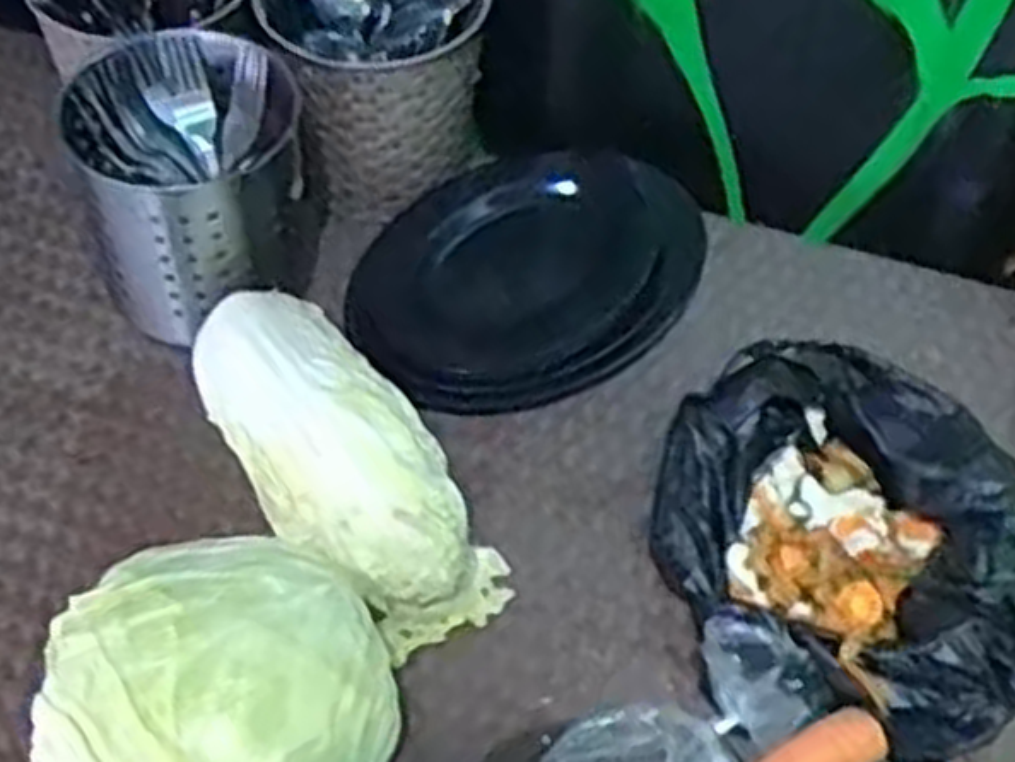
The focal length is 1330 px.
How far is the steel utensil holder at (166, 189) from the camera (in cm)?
76.0
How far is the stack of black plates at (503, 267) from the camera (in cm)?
81.0
